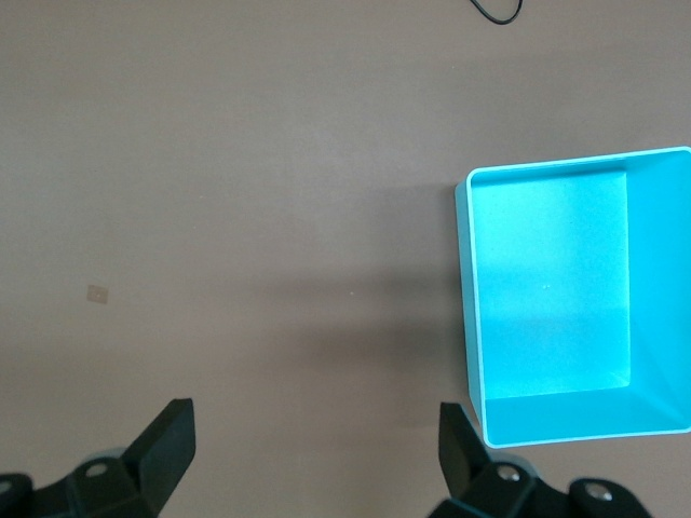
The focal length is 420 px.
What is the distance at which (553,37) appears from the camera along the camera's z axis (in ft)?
1.700

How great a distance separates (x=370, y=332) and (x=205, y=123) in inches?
13.90

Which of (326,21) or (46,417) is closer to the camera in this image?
(326,21)

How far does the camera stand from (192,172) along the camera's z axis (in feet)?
1.810

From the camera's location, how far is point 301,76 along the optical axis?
53.3cm

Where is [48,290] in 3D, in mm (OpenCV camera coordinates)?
(-418, 42, 576)

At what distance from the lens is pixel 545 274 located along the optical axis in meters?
0.550

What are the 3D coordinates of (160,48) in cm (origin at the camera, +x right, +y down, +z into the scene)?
(-24.3, -27.5, 53.5)

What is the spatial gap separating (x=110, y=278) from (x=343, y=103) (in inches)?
15.58

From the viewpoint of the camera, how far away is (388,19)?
52.2cm

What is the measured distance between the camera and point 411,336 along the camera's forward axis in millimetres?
566

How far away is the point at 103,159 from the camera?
55.4 centimetres

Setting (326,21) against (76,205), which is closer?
(326,21)

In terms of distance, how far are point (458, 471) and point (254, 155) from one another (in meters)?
0.494

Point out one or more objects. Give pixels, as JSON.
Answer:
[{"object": "bin", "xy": [470, 357]}]

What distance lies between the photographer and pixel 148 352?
0.581 meters

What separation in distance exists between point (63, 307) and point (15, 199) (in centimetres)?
15.9
